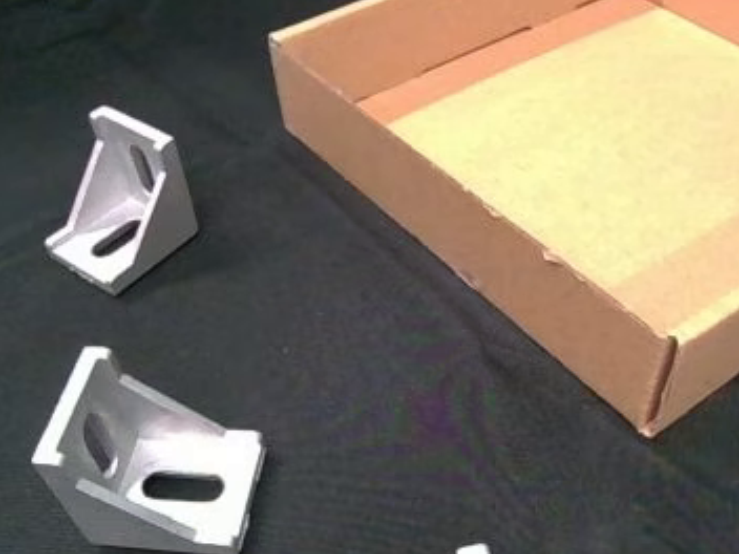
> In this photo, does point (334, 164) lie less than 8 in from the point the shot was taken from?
no
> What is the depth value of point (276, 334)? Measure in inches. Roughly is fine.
about 10 in
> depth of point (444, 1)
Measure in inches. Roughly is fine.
about 14 in
